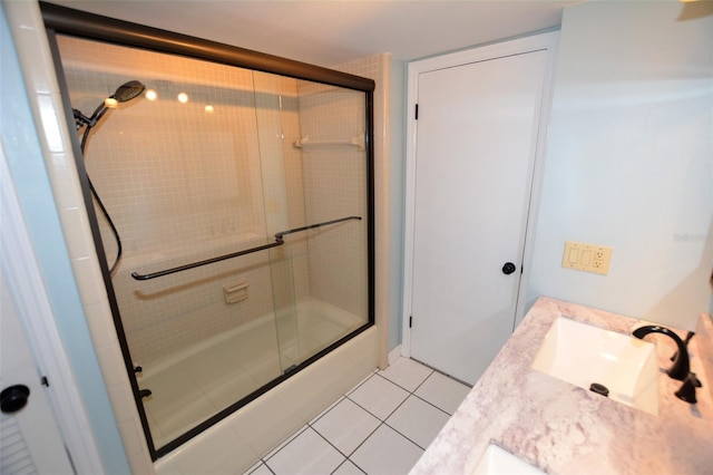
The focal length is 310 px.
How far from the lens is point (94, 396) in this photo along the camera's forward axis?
1.10 m

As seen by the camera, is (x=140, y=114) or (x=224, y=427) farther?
(x=140, y=114)

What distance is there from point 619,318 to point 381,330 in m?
1.40

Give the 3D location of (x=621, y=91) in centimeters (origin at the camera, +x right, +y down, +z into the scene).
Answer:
(104, -57, 121)

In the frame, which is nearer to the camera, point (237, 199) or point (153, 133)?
point (153, 133)

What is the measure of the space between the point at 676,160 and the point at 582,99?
41cm

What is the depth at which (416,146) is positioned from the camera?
206 cm

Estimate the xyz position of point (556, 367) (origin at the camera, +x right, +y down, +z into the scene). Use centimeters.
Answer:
(86, 56, 132)

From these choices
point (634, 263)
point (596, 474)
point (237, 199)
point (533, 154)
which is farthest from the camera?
point (237, 199)

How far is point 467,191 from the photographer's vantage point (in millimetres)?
1891

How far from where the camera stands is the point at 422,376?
2281 millimetres

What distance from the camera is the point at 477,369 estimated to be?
2109 mm

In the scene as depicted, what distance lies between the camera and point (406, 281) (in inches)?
91.6

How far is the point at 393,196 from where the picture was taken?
2148 mm

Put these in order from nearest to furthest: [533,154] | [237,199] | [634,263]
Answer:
1. [634,263]
2. [533,154]
3. [237,199]

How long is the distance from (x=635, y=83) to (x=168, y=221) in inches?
99.4

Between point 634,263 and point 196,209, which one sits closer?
point 634,263

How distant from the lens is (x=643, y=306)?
128cm

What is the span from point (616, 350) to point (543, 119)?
3.63 ft

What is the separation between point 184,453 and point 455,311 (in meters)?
1.69

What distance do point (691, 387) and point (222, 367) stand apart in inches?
91.5

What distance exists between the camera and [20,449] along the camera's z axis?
961 mm

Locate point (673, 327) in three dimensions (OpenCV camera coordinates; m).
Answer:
(1.27, 0.36, 1.23)
